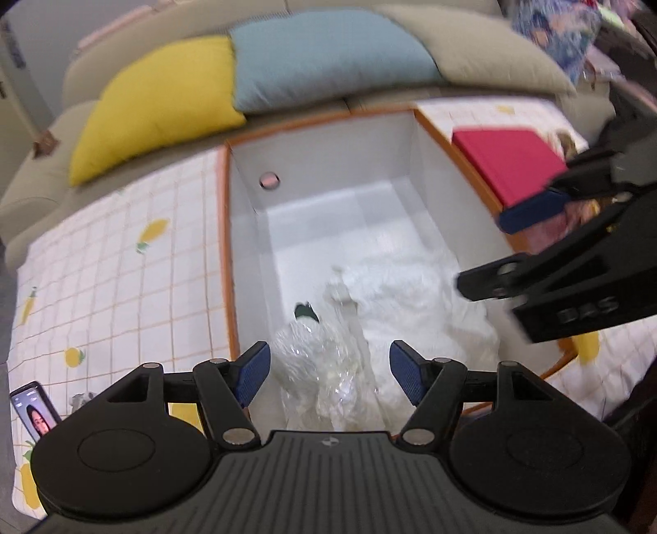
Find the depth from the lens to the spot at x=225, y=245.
It's about 0.211 metres away.
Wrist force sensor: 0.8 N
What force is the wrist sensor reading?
The wrist force sensor reads 0.8 N.
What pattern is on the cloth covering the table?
It has a grid of thin lines with yellow fruit printed on a white background.
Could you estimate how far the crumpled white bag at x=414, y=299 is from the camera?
Maybe 0.246 metres.
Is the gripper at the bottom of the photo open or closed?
The gripper is open, with a wide gap between its two blue-tipped fingers.
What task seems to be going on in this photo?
It looks like grippers are being used to handle crumpled plastic bags in an open container, either putting them in or taking them out.
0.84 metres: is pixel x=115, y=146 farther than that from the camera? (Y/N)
N
